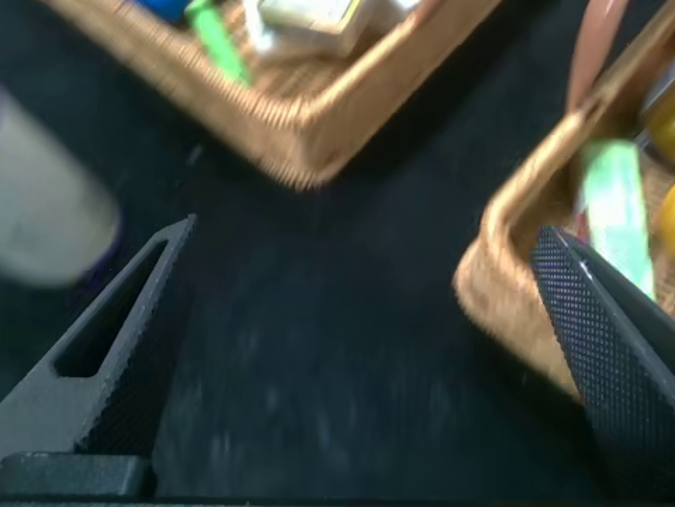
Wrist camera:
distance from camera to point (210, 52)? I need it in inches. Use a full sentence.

As far as I can tell, point (210, 52) is 11.9 in from the camera.

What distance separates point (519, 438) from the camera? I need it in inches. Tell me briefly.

The camera sees point (519, 438) at a depth of 8.7 in.

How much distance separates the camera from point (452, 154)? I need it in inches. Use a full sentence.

Relative to the camera, point (452, 154) sits at a depth of 11.1 in.

